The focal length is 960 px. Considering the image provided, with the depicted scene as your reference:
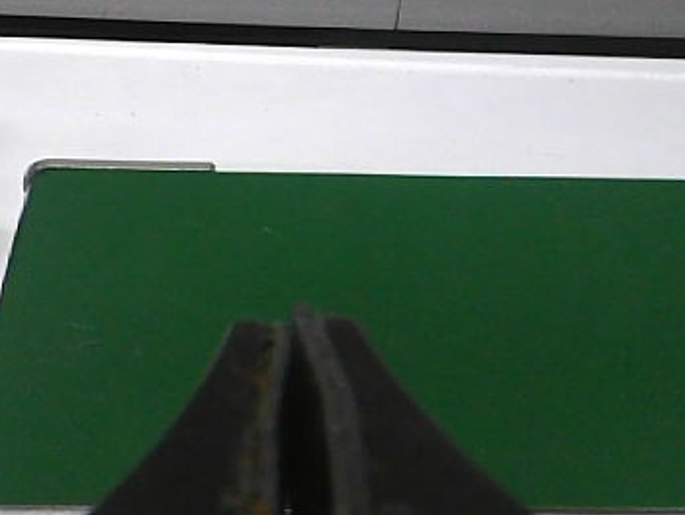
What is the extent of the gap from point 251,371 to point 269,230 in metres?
0.28

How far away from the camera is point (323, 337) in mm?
109

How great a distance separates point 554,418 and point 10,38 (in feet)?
1.30

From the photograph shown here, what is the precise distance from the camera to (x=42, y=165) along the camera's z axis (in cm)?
39.6

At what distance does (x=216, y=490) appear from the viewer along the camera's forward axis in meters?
0.08

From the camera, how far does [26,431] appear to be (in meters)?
0.32

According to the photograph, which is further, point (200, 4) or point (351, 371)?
point (200, 4)

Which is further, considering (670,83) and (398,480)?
(670,83)

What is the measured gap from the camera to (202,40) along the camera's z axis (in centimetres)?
57.5

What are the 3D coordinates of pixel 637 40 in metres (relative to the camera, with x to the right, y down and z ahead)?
(0.182, -0.135, 0.597)

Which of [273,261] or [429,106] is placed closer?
[273,261]

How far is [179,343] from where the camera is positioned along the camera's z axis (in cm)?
34.6

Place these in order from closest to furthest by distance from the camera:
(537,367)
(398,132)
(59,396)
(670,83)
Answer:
(59,396), (537,367), (398,132), (670,83)

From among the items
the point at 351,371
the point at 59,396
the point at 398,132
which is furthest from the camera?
the point at 398,132

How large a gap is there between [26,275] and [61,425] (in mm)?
69

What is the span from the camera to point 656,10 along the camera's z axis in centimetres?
57.9

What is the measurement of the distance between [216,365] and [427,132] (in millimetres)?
440

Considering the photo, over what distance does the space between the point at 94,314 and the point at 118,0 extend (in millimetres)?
270

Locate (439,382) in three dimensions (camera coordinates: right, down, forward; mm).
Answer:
(33, 43, 343)

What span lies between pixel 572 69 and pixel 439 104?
0.09 m

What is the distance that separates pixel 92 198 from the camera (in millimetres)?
387

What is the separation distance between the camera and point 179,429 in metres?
0.09

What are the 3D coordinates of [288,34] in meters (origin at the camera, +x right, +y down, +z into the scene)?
(-0.033, -0.137, 0.578)
